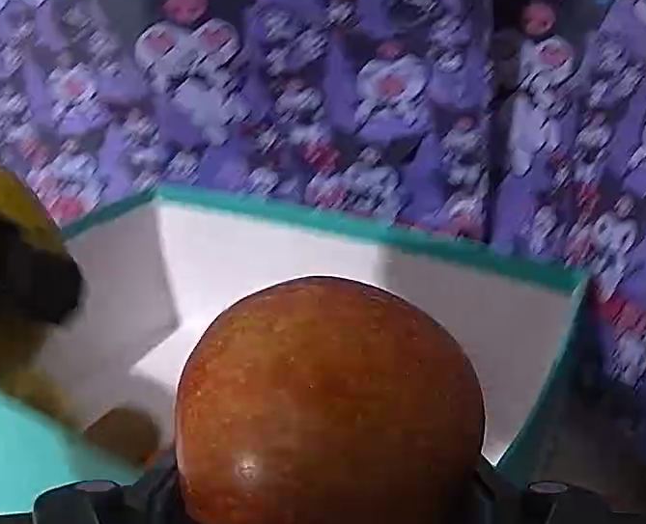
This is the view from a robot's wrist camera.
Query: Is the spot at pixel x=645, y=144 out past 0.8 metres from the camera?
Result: No.
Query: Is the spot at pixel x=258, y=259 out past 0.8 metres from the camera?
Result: No.
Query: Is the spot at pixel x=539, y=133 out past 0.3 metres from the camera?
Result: Yes.
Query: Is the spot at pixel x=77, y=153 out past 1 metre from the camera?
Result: No.
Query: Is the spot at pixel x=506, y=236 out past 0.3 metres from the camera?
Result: Yes.
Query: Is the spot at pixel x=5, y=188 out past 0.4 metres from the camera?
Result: No.
